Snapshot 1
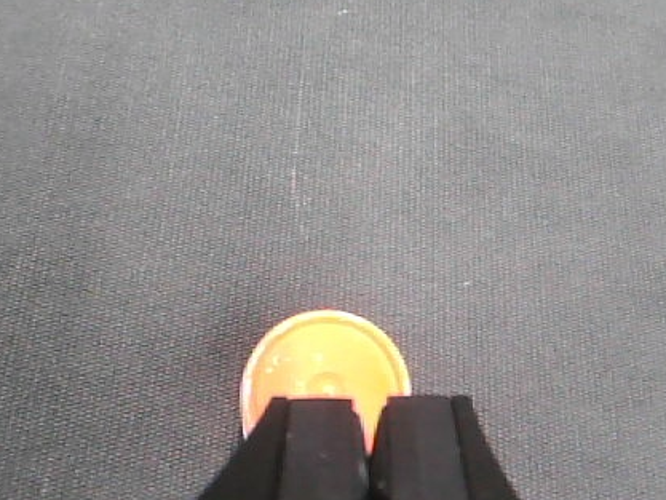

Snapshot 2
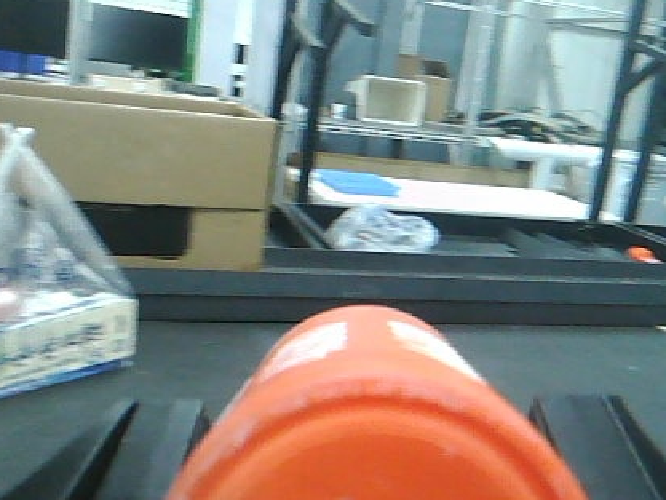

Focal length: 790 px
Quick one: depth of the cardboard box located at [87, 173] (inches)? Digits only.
38.5
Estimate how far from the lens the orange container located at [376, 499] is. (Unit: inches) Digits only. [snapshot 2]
3.3
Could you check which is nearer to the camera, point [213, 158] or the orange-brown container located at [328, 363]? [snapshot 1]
orange-brown container located at [328, 363]
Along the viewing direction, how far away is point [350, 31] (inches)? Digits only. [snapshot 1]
13.5
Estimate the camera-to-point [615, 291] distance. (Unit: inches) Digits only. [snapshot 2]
49.3
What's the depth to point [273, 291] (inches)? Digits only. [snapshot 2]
42.3
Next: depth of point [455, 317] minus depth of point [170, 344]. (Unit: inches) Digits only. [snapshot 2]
6.9
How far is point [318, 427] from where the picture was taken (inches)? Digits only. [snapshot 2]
3.3
